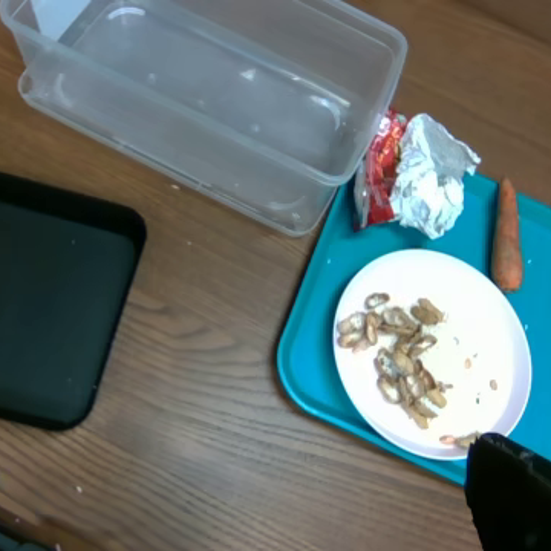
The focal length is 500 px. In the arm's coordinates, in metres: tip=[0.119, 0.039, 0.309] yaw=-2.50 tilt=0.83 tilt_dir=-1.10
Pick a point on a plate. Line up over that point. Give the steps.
Plate: pixel (478, 358)
Where the gripper would land: (155, 458)
Error right in the picture ≈ 0.285 m
Error up in the picture ≈ 0.087 m
Picture right, in the arm's axes = (cos(yaw), sin(yaw)) = (cos(-2.50), sin(-2.50)) = (-0.801, -0.598)
Picture up, in the arm's axes = (-sin(yaw), cos(yaw)) = (0.598, -0.801)
Move = error right × picture right + error up × picture up = 0.285 × (-0.801, -0.598) + 0.087 × (0.598, -0.801) = (-0.176, -0.240) m
Goal = tip + move = (0.119, 0.039) + (-0.176, -0.240) = (-0.057, -0.201) m
Length of the move = √((-0.176)² + (-0.240)²) = 0.298 m
Lined up before the move (within 0.02 m)? 0.298 ≥ 0.02, so no
